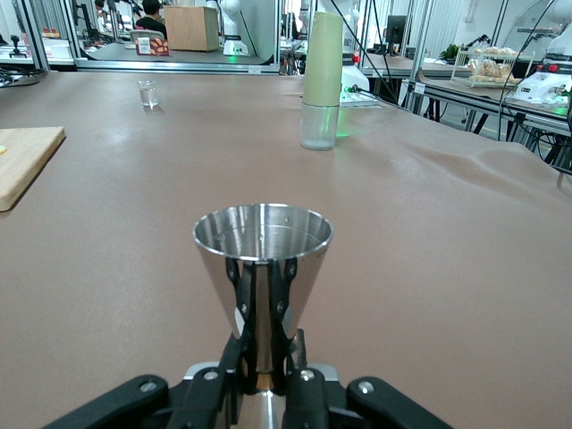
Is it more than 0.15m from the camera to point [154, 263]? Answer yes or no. yes
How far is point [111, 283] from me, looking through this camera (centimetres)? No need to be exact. 30cm
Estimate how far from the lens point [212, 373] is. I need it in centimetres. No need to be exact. 12cm
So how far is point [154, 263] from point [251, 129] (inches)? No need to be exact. 21in
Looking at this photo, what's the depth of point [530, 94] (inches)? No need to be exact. 54in
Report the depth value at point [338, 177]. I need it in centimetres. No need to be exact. 55cm
